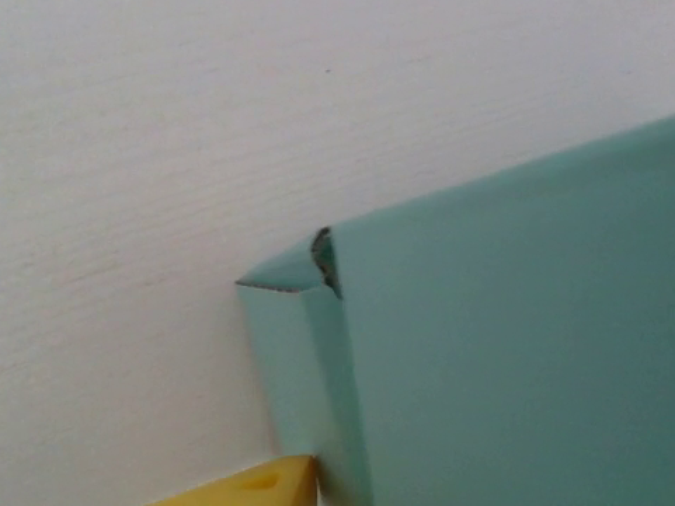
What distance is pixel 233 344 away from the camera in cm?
11.4

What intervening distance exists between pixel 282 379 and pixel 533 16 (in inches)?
4.61

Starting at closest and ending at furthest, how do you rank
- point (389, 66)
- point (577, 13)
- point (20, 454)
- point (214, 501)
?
point (214, 501), point (20, 454), point (389, 66), point (577, 13)

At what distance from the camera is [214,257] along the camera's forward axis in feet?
0.37

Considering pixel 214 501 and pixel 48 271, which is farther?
pixel 48 271

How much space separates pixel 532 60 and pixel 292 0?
0.222 ft

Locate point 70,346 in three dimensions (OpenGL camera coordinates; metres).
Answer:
(-0.049, -0.017, -0.102)

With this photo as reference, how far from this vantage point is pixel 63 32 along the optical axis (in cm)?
10.4

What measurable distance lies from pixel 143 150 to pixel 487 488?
8.6 cm

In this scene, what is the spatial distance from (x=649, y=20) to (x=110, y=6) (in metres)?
0.15

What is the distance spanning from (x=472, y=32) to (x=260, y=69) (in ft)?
0.19

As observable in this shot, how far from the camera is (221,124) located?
0.12 meters

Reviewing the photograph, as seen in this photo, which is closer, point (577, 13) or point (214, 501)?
point (214, 501)

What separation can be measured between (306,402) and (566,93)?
11.3cm

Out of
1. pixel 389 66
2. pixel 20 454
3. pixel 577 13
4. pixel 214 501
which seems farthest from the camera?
pixel 577 13

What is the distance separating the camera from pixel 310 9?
0.405 feet

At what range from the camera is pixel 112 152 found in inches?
4.20

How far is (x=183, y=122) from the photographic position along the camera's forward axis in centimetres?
11.2

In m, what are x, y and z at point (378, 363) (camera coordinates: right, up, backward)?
(0.007, -0.019, -0.095)

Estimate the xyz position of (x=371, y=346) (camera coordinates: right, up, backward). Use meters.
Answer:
(0.006, -0.017, -0.097)

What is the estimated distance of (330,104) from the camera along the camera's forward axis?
124mm

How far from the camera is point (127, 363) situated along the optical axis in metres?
0.11

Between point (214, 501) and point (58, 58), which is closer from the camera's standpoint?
point (214, 501)
